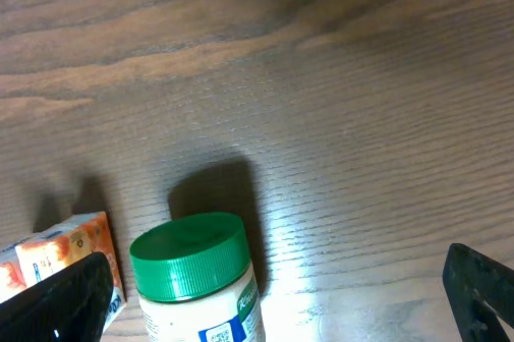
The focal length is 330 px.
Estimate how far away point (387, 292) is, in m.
0.225
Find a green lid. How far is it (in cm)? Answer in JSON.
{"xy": [190, 259], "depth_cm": 16.2}
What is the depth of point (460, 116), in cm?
20.0
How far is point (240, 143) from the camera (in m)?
0.213
